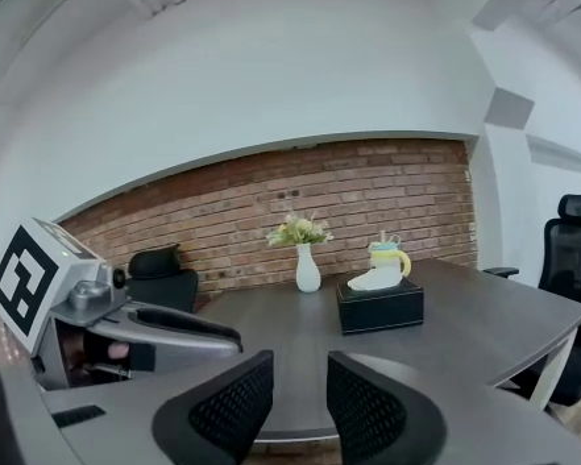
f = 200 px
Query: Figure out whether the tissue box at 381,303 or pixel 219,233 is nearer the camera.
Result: The tissue box at 381,303.
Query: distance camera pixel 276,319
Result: About 592 millimeters.
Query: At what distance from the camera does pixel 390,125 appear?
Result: About 840 millimeters.
